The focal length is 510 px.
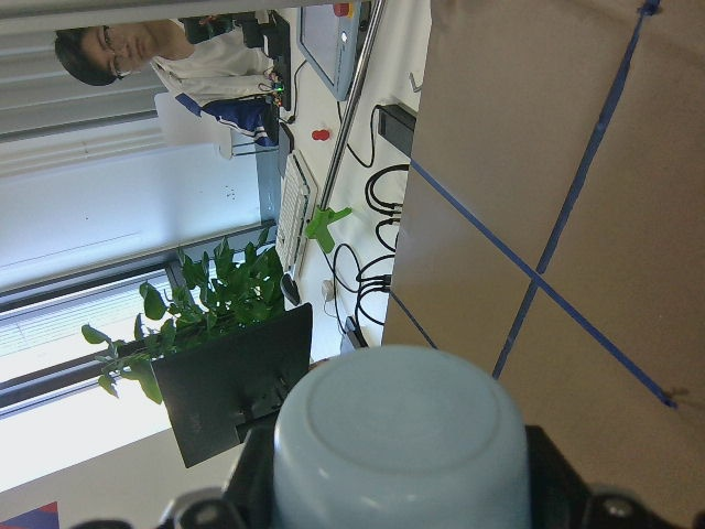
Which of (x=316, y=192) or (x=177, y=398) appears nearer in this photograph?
(x=177, y=398)

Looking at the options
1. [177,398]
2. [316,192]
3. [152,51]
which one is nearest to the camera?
[177,398]

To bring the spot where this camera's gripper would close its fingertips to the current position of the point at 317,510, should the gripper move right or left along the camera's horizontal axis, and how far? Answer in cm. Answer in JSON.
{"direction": "left", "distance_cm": 1.9}

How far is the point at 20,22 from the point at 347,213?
725 millimetres

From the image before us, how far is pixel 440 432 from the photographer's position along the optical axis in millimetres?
114

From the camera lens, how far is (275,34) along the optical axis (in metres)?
1.092

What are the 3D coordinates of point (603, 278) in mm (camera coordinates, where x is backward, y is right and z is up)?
(-445, 213, -15)

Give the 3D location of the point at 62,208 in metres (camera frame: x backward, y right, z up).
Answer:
(-3.443, -2.007, 0.356)

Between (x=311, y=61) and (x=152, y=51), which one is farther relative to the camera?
(x=152, y=51)

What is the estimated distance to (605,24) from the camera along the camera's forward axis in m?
0.375

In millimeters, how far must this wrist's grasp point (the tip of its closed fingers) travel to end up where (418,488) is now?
59

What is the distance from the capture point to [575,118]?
42.2 cm

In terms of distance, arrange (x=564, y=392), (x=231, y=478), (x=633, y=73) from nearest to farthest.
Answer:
1. (x=231, y=478)
2. (x=633, y=73)
3. (x=564, y=392)

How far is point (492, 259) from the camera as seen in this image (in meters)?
0.573

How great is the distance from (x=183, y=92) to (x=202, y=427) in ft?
3.201

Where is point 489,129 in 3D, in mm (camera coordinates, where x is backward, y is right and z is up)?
(-518, 133, 134)

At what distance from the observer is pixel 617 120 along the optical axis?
0.389 meters

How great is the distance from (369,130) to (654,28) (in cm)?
57.2

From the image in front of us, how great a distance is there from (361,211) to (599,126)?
63.1 centimetres

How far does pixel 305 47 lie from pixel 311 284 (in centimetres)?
67.6

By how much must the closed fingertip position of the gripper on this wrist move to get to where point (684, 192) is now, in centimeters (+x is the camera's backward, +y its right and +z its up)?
(-19.9, 22.0, 10.9)

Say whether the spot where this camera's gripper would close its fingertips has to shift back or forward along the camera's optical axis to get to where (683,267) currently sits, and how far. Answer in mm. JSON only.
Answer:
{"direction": "forward", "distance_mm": 216}

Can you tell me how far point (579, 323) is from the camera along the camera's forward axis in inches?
19.07

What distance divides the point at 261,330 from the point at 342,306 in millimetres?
304

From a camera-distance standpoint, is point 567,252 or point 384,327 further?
point 384,327

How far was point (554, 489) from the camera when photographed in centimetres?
12.7

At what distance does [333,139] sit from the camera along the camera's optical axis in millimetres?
1028
